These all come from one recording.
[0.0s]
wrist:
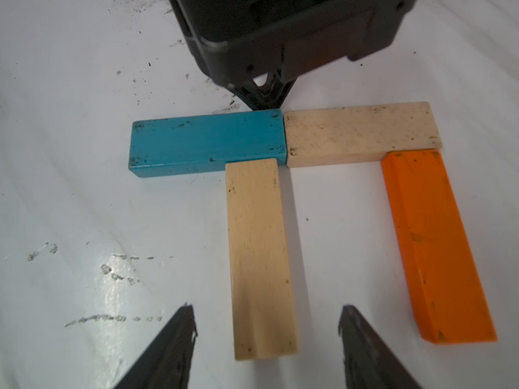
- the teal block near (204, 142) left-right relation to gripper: Left.
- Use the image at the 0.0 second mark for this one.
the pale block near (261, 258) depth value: 5 inches.
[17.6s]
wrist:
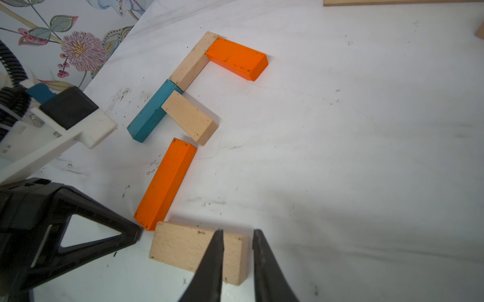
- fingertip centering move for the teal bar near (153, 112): 4 inches to the left and 1 inch up.
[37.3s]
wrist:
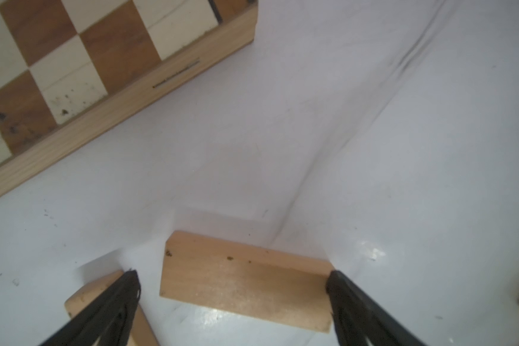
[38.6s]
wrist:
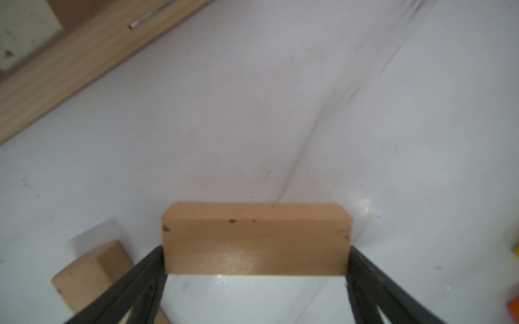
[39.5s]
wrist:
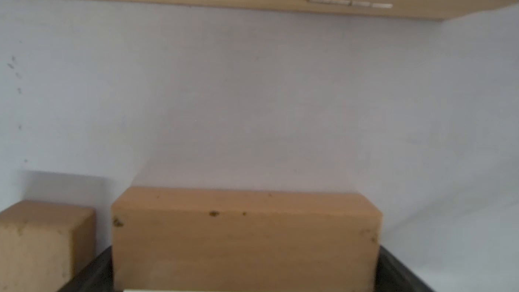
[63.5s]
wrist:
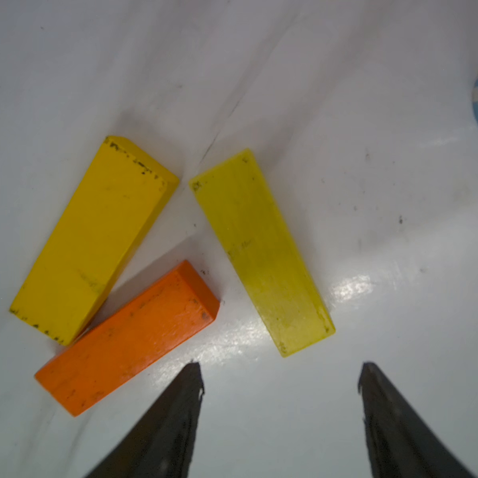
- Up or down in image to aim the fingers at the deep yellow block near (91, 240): Up.
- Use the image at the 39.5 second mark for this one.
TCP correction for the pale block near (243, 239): 0 inches to the left and 1 inch up.
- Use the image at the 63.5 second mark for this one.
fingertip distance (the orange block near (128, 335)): 3 inches.
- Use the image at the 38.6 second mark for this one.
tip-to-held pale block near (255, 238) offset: 0 inches to the right, 1 inch up and 0 inches back.
